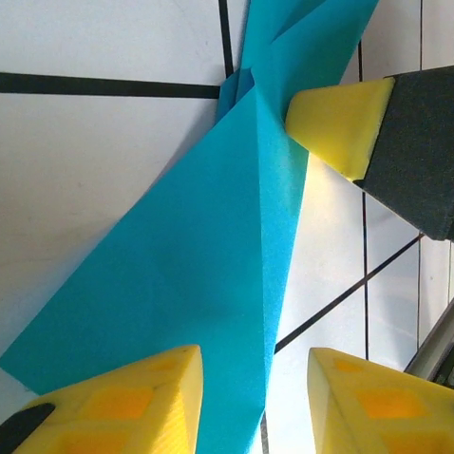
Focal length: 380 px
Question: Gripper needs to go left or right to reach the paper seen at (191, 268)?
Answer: left

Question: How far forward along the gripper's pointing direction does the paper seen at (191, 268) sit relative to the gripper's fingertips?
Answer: approx. 3 centimeters

